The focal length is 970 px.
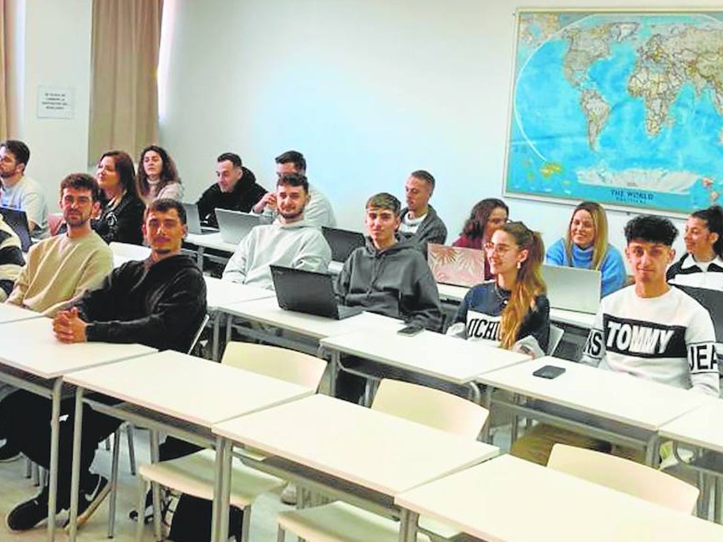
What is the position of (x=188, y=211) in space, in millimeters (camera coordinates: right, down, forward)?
(-1110, -382, 6185)

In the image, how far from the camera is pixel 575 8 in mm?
6320

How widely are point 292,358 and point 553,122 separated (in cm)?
379

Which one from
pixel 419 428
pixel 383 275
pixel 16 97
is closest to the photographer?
pixel 419 428

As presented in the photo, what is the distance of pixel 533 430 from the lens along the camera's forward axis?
11.7 feet

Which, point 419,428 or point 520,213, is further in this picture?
point 520,213

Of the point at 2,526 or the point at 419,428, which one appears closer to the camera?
the point at 419,428

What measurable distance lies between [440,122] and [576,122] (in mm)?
1069

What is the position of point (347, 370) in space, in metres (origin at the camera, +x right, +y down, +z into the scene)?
(-0.06, 0.40, 3.94)

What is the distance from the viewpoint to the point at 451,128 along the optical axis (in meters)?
6.99

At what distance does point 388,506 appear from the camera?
7.91 feet

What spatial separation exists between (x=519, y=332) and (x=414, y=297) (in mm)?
703

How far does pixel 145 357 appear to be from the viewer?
129 inches

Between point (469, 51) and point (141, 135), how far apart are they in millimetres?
3140

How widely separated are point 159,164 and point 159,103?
2321mm

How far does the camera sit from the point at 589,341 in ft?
12.6

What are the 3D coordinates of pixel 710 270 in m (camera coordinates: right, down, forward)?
(1.77, 0.00, 4.90)

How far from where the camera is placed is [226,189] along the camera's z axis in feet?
23.6

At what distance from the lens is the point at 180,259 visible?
12.0 ft

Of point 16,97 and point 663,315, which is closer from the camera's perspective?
point 663,315

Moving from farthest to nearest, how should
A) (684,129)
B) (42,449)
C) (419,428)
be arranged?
1. (684,129)
2. (42,449)
3. (419,428)

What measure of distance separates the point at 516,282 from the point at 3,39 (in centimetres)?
498

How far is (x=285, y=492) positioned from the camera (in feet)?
12.5
